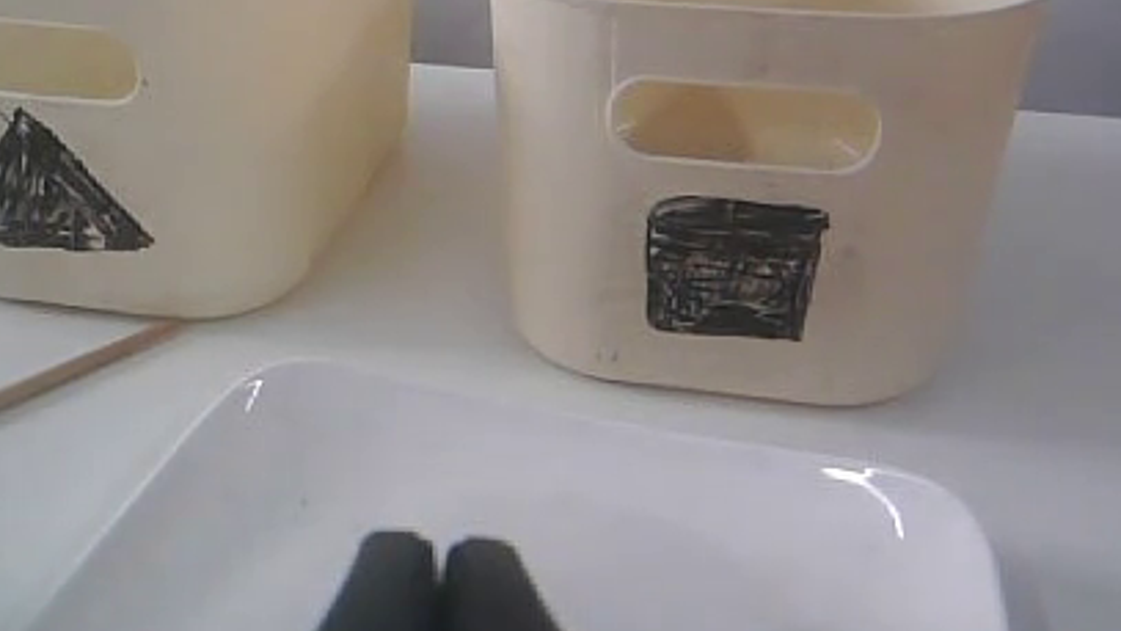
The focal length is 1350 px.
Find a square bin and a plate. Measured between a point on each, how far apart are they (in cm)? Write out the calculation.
Square bin: at (937, 210), depth ≈ 39.9 cm
Plate: at (662, 624), depth ≈ 36.4 cm
Difference in the image plane ≈ 14.1 cm
Depth difference = 39.9 − 36.4 = 3.5 cm
Total distance = √(difference in the image plane² + depth difference²) = √(14.1² + 3.5²) = 14.5 cm
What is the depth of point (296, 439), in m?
0.44
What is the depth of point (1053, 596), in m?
0.38
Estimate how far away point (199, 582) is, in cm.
38.2
